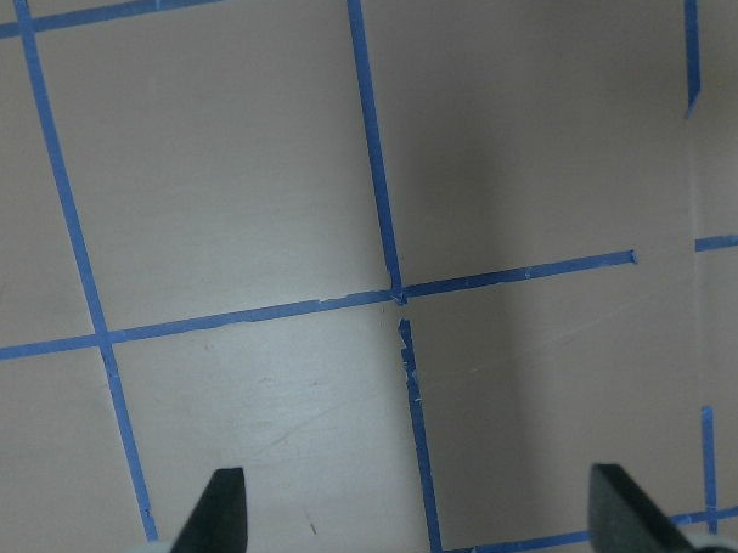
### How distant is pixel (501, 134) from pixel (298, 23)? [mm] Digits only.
170

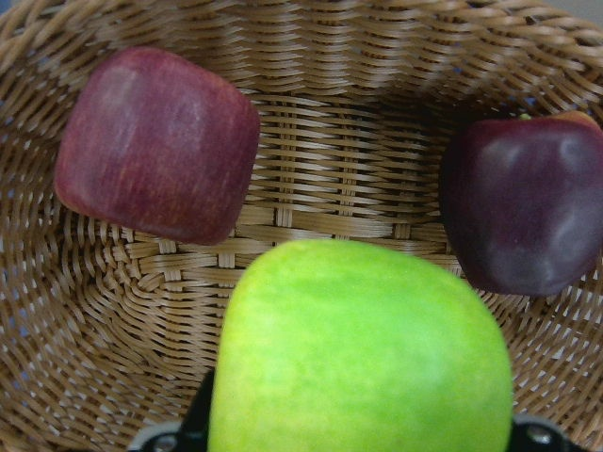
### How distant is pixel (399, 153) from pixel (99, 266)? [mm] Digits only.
166

